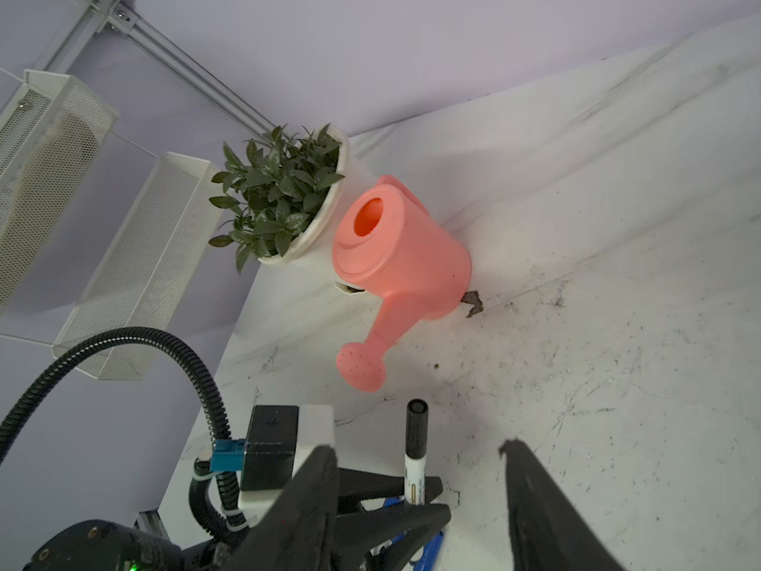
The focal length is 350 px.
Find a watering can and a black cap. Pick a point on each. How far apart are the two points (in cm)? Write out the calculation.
Watering can: pixel (396, 256), depth ≈ 29.9 cm
Black cap: pixel (416, 427), depth ≈ 20.8 cm
Gap in the image plane ≈ 10.0 cm
Depth gap = 29.9 - 20.8 = 9.1 cm
Distance = sqrt(gap in the image plane^2 + depth gap^2) = sqrt(10.0^2 + 9.1^2) = 13.5 cm
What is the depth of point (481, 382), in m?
0.324
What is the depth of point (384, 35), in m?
0.449
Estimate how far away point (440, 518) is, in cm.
23.5
